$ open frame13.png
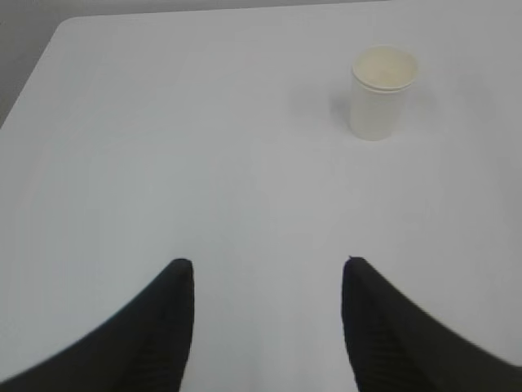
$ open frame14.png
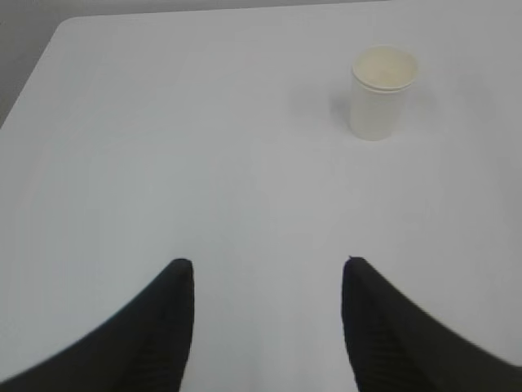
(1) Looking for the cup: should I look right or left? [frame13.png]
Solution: right
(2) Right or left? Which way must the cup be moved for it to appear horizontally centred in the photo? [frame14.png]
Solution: left
